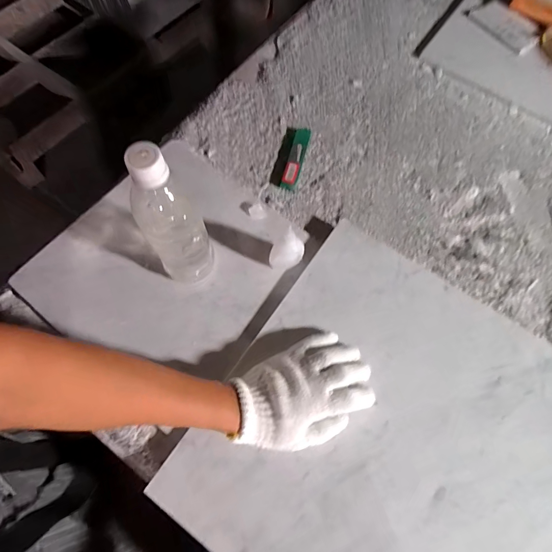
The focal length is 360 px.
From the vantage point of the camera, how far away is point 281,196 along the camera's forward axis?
21.19 inches

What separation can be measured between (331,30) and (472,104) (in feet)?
0.968

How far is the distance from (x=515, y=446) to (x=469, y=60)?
0.634 metres

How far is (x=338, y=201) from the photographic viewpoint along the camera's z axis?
0.542 meters

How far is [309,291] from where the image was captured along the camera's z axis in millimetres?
458

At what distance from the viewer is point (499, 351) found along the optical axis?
1.441ft

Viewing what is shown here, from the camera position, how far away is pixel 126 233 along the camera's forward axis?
0.497 meters

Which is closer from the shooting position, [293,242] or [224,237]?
[293,242]

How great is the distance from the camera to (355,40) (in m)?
0.684

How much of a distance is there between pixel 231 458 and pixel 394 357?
0.718 ft

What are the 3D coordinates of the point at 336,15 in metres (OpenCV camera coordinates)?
(0.117, -0.508, 0.703)

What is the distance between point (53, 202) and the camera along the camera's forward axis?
1.510 metres

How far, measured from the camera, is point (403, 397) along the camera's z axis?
16.46 inches

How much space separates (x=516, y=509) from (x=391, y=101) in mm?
602

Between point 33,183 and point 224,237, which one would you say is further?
point 33,183

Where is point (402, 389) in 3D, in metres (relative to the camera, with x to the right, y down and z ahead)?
(0.148, 0.132, 0.421)

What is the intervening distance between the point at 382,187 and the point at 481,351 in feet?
0.884

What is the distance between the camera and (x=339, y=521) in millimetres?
374

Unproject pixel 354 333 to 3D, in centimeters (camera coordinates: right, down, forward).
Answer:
(9.6, 7.0, 44.3)

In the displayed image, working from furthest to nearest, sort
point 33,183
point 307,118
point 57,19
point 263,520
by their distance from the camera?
point 57,19 > point 33,183 > point 307,118 > point 263,520

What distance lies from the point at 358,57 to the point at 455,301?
19.13 inches

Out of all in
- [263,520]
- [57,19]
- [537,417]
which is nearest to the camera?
[263,520]

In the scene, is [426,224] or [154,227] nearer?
[154,227]
